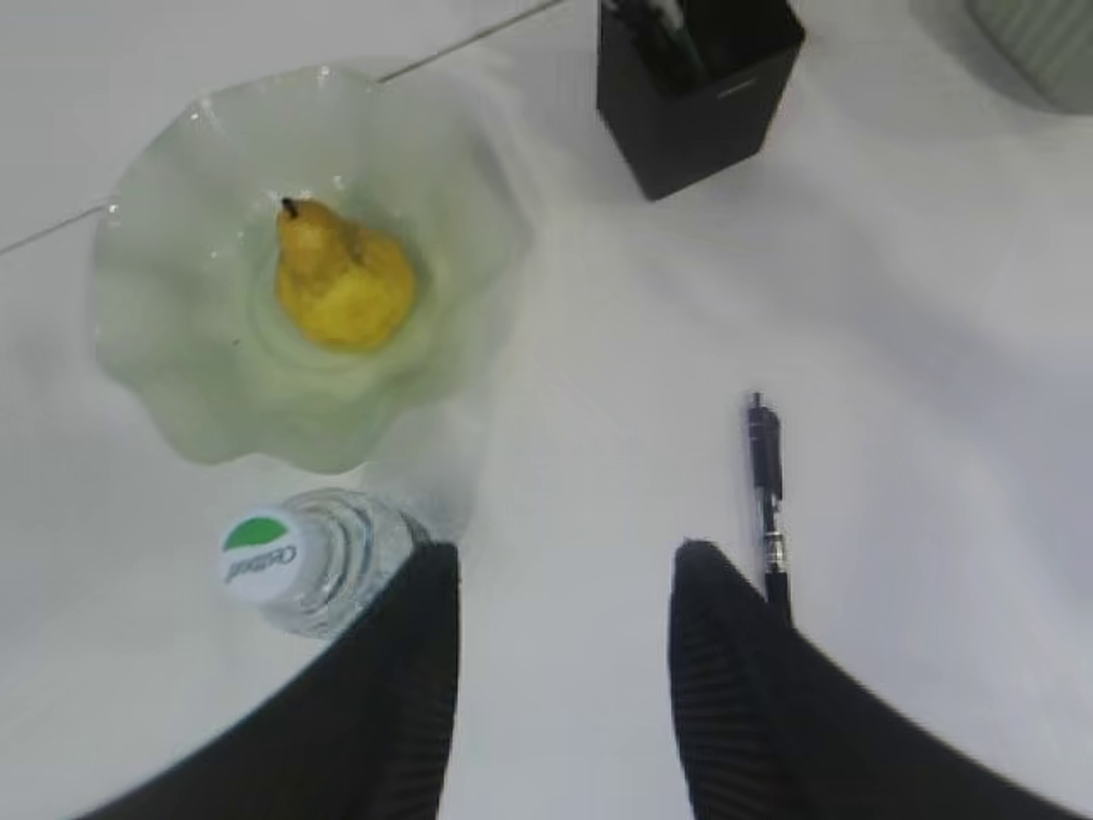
After exchanging the positions of the yellow pear and the bottle cap at pixel (267, 545), would the camera see the bottle cap at pixel (267, 545) as the more distant of the two?
Answer:
yes
Suppose the yellow pear and a cup placed at the exact middle of the image trade positions. Which way does the yellow pear travel, left or right?
Answer:
right
Of two statements, 'the yellow pear is left of the centre' and 'the yellow pear is right of the centre', which is false, the first or the second?
Answer:
the second
Would the yellow pear need a longer hook than the bottle cap at pixel (267, 545) to pull it in to the camera?
Answer:
yes
Which side edge of the image is the bottle cap at pixel (267, 545) not close to, left or right?
Answer:
right
After turning the picture upside down, would the bottle cap at pixel (267, 545) end up nearer the bottom edge than the yellow pear?
Answer:
no
